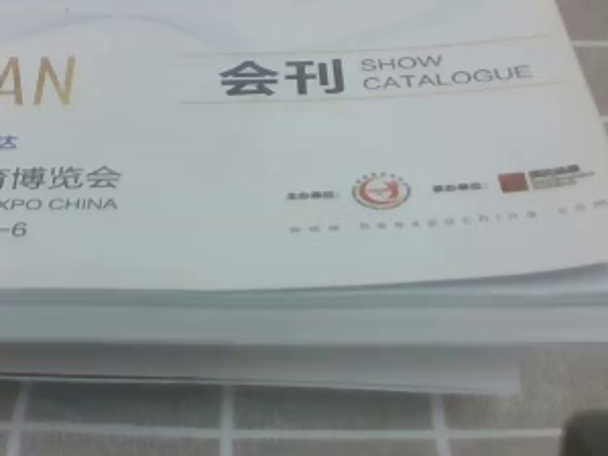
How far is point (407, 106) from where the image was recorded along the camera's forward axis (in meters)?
0.271

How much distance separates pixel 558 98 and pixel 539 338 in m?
0.060

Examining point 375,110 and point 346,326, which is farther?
point 375,110

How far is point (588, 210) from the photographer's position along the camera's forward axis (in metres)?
0.244

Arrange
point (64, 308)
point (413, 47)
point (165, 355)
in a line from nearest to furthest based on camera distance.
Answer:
1. point (64, 308)
2. point (165, 355)
3. point (413, 47)

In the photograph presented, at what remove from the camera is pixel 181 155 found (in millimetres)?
259

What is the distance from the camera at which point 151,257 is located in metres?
0.235

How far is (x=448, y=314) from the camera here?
0.236 metres

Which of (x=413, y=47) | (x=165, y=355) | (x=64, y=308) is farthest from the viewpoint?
(x=413, y=47)

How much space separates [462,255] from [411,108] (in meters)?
0.047

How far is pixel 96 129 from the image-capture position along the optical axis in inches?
10.41

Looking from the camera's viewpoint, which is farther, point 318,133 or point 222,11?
point 222,11

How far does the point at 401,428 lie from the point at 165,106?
0.090 metres

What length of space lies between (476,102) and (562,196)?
3.5 cm

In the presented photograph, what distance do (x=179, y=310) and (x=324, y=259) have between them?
0.096 ft

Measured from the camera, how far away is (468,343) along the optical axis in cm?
23.9

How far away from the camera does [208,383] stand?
10.58 inches

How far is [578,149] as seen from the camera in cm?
25.9

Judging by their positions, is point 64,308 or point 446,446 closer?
point 64,308

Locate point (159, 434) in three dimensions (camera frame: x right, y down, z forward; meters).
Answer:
(-0.033, 0.047, 0.276)

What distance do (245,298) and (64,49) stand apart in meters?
0.091

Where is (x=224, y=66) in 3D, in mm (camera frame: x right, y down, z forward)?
(-18, -37, 283)

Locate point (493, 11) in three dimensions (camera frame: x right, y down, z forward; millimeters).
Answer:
(44, -51, 299)
